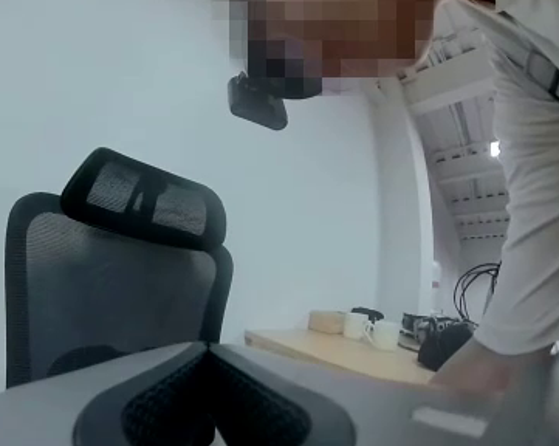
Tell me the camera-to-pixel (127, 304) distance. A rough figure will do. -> 341 millimetres.
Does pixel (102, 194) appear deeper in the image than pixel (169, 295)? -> No.
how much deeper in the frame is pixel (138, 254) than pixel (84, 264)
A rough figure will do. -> 69 millimetres.
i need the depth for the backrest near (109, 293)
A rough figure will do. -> 320 millimetres.
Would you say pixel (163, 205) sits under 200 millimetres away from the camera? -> No.
